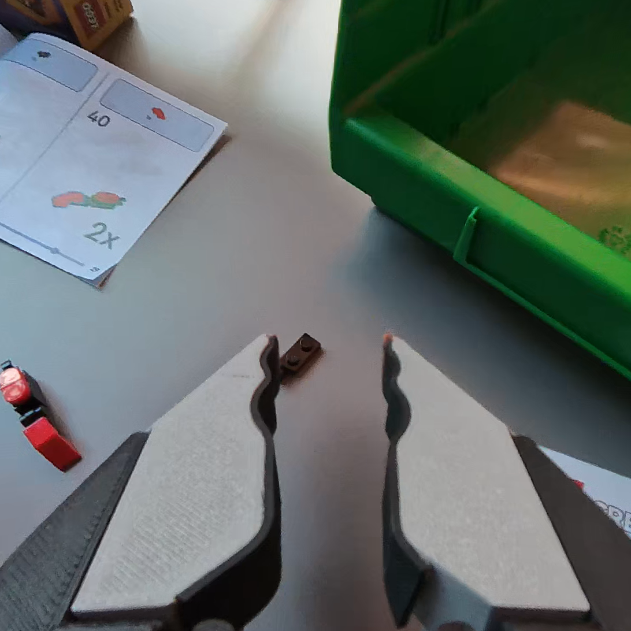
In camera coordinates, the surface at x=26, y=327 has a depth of 19.0 cm.
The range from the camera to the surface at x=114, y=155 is 23.4 cm.
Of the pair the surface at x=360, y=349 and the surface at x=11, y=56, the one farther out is the surface at x=11, y=56.
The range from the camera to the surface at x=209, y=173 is 23.3 cm.
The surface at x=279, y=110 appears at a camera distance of 25.6 cm.
